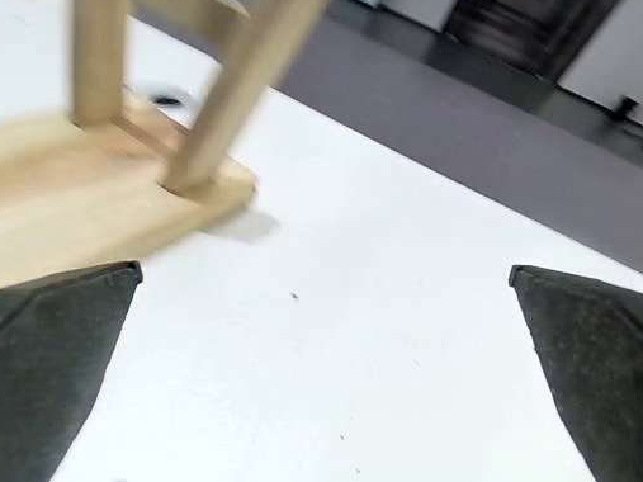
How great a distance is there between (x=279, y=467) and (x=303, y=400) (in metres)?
0.035

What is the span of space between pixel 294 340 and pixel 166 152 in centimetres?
16.9

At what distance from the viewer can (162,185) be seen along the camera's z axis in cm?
25.8

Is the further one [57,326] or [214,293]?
[214,293]

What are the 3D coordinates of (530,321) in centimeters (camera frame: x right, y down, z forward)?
(4.9, 1.9, 8.8)

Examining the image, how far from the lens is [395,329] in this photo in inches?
10.16

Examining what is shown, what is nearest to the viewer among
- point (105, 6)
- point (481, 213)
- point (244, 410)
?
point (244, 410)

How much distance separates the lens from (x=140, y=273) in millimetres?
98

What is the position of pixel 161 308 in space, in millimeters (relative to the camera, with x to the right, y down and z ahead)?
(-89, 38, 216)

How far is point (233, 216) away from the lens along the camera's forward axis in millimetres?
289

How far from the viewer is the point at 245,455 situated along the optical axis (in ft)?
0.579

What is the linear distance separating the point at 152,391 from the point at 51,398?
130 mm

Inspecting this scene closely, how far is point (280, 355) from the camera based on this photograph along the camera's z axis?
218 millimetres

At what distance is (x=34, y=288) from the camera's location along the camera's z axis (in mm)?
67

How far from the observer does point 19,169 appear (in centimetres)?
23.2

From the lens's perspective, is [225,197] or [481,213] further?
[481,213]

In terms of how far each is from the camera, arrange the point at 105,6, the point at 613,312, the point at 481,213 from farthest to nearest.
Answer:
the point at 481,213
the point at 105,6
the point at 613,312

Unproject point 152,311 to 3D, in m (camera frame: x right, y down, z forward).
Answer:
(-0.093, 0.039, 0.214)

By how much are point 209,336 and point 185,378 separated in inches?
1.03

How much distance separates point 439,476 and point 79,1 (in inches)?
13.20

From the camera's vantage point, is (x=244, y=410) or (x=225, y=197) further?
(x=225, y=197)

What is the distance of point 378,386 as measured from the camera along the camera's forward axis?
0.731 ft

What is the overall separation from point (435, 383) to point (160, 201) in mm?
208
